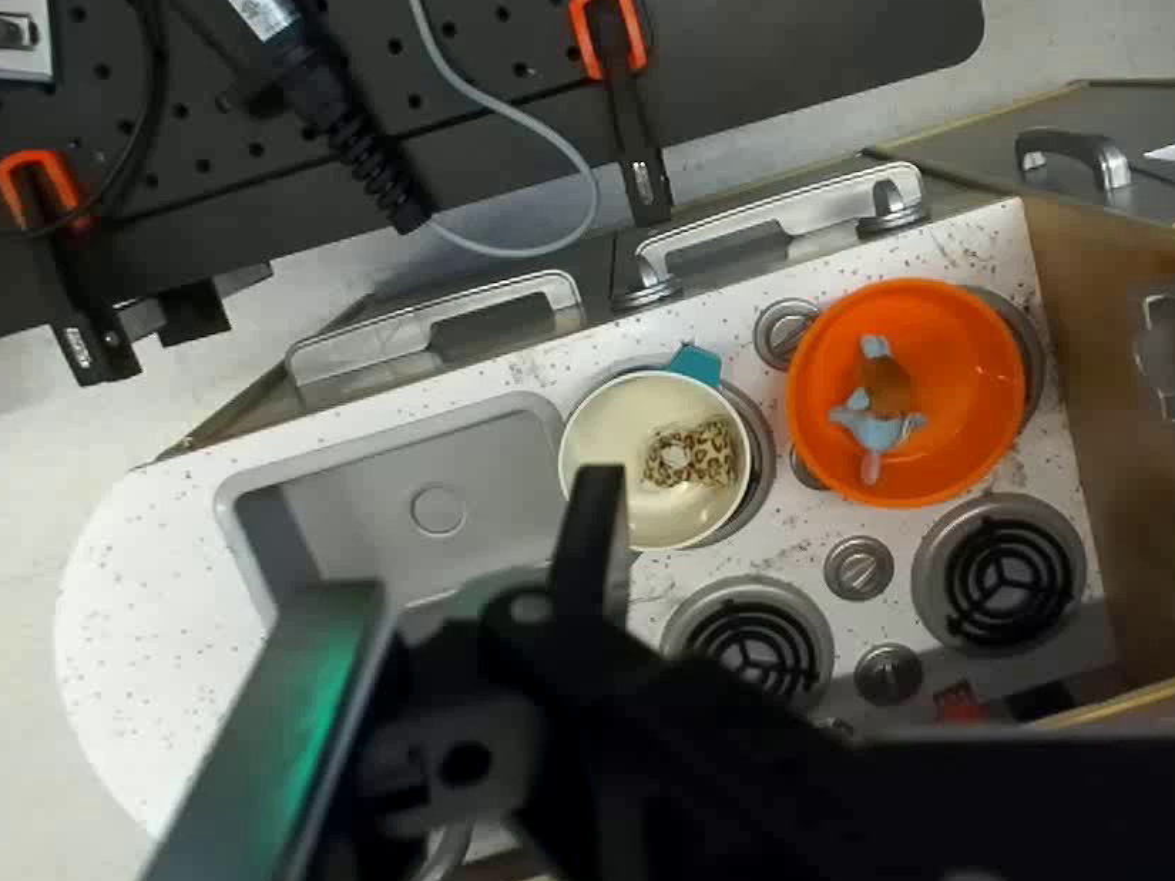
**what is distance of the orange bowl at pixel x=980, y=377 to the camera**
68.9cm

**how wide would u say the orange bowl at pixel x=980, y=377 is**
15.9cm

